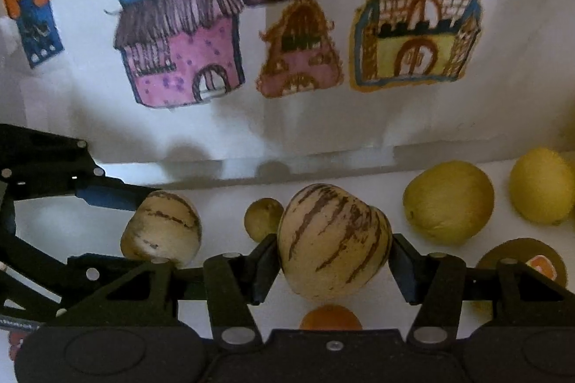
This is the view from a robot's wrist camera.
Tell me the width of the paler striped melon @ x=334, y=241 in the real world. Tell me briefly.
Width-wise, the paler striped melon @ x=334, y=241 comes in at 4.5 cm.

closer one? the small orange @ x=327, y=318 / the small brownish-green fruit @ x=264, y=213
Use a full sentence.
Between the small orange @ x=327, y=318 and the small brownish-green fruit @ x=264, y=213, the one more in the foreground is the small orange.

